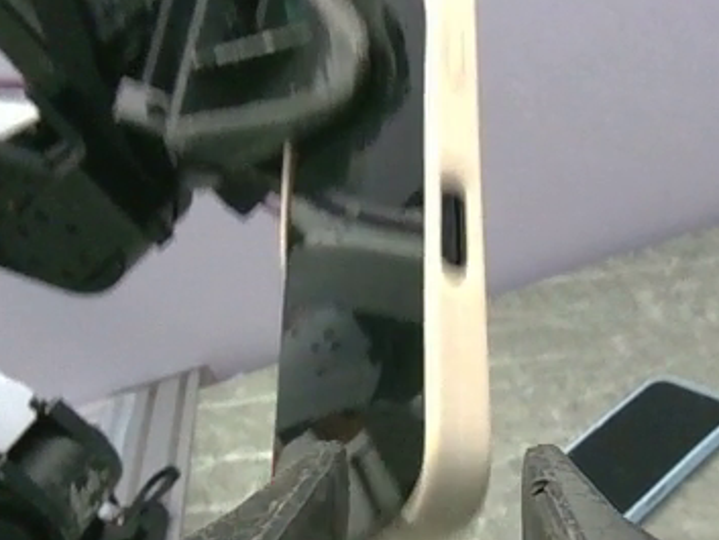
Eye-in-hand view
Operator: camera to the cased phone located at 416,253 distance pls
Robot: about 6.3 in
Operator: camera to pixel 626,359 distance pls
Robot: about 26.1 in
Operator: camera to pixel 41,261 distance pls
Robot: about 15.6 in
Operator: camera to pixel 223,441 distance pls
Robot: about 29.0 in
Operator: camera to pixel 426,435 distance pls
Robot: about 5.6 in
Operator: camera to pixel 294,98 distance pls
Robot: about 8.9 in
